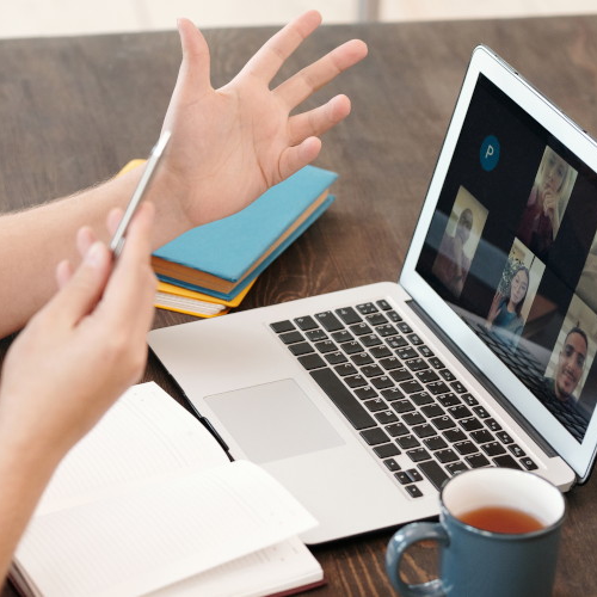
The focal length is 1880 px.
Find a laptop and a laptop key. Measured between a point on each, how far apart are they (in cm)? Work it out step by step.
Laptop: at (449, 326), depth ≈ 145.7 cm
Laptop key: at (343, 399), depth ≈ 139.0 cm
Gap across the image ≈ 9.8 cm
Depth gap = 145.7 - 139.0 = 6.7 cm
Distance = √(gap across the image² + depth gap²) = √(9.8² + 6.7²) = 11.9 cm
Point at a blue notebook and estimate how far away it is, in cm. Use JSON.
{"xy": [245, 238], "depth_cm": 155.6}
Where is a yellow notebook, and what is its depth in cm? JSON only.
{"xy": [185, 294], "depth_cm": 151.6}
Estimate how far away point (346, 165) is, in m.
1.72
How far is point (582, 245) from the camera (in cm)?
131.0
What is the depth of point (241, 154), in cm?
151.4
